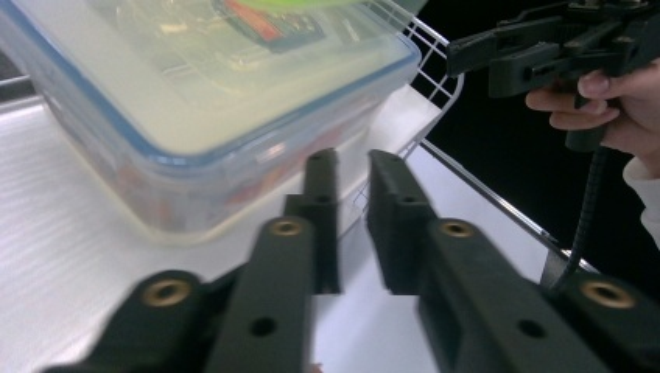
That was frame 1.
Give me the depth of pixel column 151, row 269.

0.150 metres.

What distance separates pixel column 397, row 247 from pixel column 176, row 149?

0.077 metres.

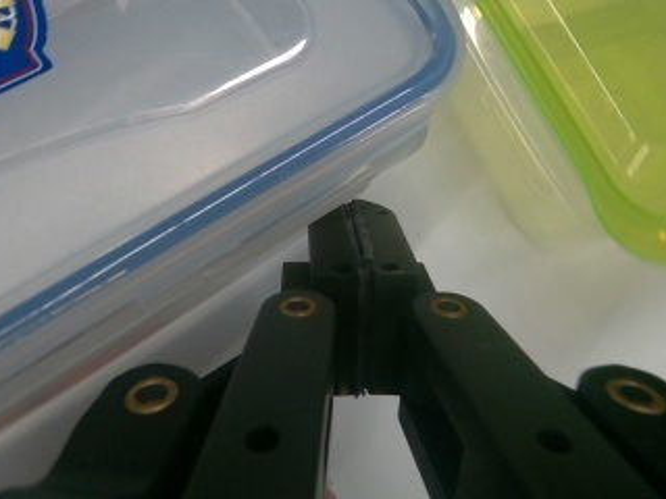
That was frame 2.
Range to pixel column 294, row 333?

0.072 metres.

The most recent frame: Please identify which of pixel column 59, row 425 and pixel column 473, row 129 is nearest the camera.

Pixel column 59, row 425.

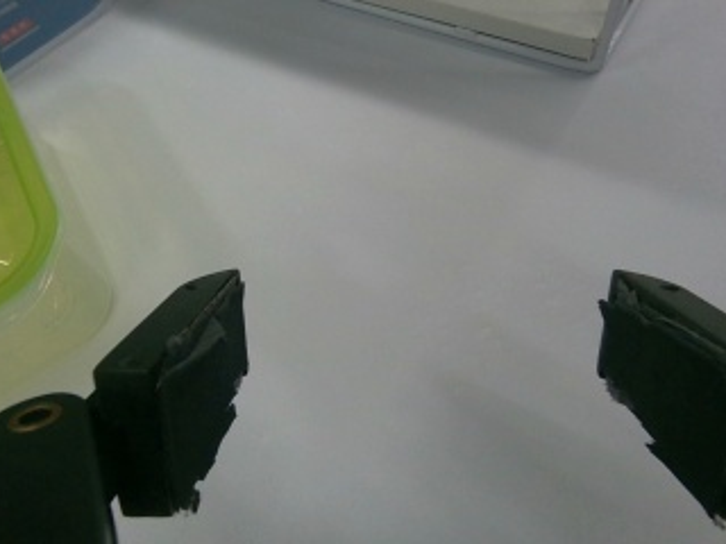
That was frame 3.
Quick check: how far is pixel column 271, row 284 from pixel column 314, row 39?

0.131 metres.

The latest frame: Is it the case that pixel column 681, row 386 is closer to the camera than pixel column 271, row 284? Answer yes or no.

Yes.

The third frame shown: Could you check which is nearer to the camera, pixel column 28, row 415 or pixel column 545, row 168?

Pixel column 28, row 415.

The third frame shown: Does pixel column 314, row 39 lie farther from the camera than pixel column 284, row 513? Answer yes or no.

Yes.

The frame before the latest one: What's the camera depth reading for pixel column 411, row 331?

0.079 metres.

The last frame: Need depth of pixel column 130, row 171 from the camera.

0.220 metres.

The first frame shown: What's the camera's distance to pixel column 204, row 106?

0.126 metres.

